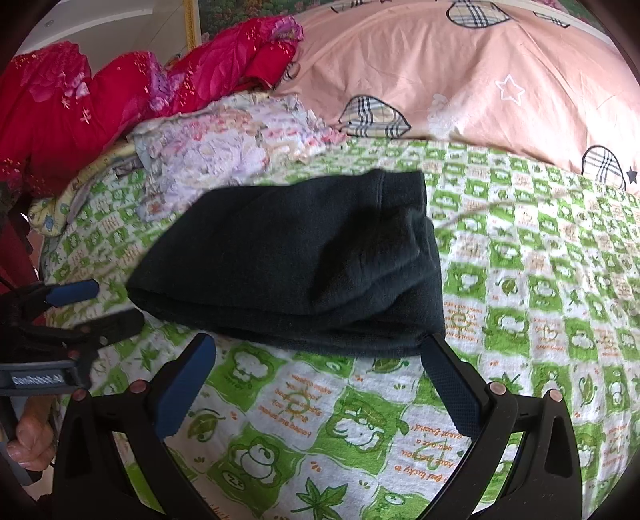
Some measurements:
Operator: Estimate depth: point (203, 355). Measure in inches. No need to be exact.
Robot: around 4 in
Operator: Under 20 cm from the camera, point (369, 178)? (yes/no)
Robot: yes
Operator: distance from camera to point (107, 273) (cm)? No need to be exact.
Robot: around 26 cm
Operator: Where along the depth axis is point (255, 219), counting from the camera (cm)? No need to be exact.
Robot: around 18 cm
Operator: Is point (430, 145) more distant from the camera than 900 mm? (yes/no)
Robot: no
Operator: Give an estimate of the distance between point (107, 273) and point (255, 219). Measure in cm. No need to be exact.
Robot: around 27 cm
